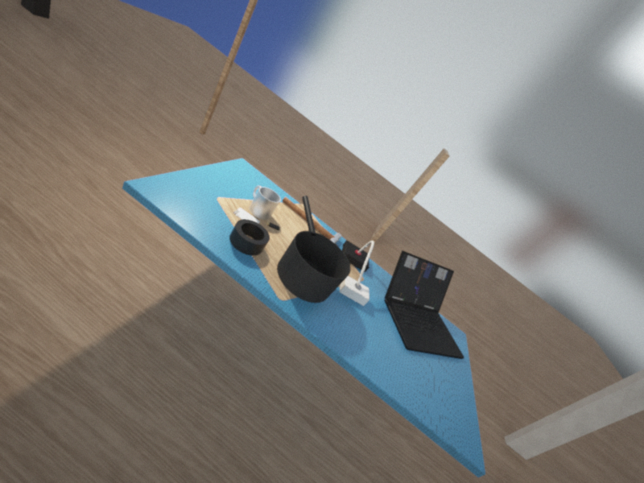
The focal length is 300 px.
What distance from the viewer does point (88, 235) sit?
4.473 ft

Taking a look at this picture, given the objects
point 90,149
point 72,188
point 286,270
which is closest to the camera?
point 286,270

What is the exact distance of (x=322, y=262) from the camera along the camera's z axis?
104.0cm

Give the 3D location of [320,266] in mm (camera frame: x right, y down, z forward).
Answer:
(-4, 87, 1046)

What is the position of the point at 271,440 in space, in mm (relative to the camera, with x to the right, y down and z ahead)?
(-191, 756, 1154)

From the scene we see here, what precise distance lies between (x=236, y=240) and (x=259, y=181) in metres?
0.478

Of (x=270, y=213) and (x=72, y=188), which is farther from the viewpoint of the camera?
(x=72, y=188)

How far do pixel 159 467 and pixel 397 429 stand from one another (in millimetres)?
1079

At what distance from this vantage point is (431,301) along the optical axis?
1.251 meters

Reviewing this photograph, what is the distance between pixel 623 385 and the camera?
5.066ft

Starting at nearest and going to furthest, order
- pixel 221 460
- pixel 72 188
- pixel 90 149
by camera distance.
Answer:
pixel 221 460 < pixel 72 188 < pixel 90 149

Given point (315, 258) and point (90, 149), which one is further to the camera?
point (90, 149)

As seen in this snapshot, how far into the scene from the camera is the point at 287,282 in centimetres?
88.3

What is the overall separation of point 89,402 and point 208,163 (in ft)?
6.026

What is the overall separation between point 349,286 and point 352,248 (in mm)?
261

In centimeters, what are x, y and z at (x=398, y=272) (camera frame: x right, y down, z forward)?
(28.8, 11.6, 114.1)

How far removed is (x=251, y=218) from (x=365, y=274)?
0.490 metres

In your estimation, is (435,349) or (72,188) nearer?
(435,349)

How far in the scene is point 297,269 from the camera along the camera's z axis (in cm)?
85.4

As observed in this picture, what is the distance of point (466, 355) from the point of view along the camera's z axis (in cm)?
118.0

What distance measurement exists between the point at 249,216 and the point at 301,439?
910 millimetres

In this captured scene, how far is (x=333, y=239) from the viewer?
1.217 m

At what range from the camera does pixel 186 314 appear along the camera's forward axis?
1343 mm
